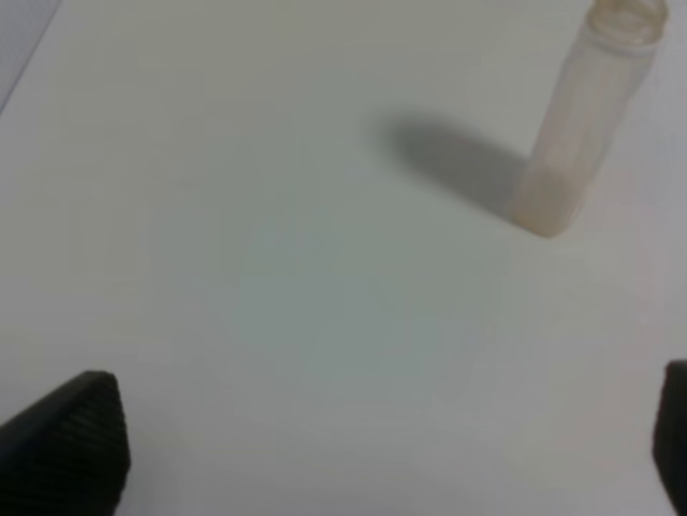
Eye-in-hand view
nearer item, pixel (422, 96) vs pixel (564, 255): Pixel (564, 255)
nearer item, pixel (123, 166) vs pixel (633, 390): Pixel (633, 390)
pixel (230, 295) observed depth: 38 cm
